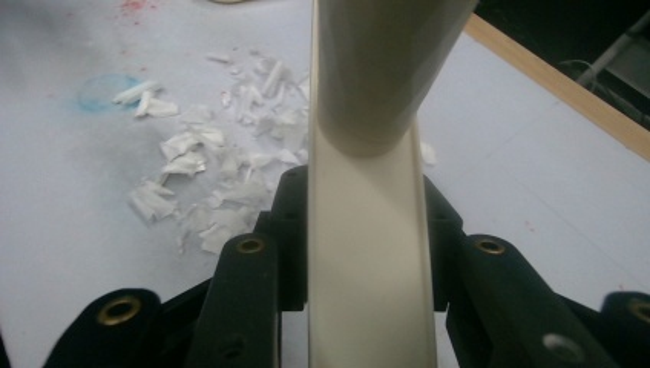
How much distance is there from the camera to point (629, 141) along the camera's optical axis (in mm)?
377

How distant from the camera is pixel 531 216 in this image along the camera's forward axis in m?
0.268

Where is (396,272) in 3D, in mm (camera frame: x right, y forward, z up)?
(16, 74, -20)

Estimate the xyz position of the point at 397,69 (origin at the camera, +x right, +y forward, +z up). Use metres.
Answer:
(0.014, 0.064, 0.022)

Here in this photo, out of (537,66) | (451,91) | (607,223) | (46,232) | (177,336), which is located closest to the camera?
(177,336)

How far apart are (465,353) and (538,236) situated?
236 mm

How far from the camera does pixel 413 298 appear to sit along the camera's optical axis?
7.1 centimetres

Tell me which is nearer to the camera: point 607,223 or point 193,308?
point 193,308

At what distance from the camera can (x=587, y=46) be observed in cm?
136.7

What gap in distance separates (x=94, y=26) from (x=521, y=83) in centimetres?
44.2

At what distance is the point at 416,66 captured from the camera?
0.063 m

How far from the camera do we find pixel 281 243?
0.263 ft

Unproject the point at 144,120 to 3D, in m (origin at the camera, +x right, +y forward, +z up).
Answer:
(-0.138, 0.255, 0.049)

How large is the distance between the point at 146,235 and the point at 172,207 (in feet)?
0.076

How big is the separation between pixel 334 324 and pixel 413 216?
31 mm

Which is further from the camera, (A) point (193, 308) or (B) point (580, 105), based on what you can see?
(B) point (580, 105)

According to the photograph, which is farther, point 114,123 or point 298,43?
point 298,43

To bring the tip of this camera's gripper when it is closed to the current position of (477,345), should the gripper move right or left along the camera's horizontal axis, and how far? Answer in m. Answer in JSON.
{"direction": "right", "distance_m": 0.020}

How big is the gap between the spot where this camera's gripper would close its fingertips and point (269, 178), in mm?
141

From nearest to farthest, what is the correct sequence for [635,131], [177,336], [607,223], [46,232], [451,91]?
[177,336], [46,232], [607,223], [451,91], [635,131]

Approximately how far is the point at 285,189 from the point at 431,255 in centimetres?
4.3

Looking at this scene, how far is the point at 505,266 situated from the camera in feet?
0.214

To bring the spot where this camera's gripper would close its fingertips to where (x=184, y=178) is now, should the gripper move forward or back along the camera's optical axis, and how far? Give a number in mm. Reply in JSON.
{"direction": "forward", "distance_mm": 118}

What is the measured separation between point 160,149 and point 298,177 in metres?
0.180

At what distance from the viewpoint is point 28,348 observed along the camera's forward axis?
16.5 cm

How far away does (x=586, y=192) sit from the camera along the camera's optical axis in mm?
294

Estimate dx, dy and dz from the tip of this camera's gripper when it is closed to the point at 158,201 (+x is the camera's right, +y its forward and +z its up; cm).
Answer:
(-11.8, 10.7, -0.5)
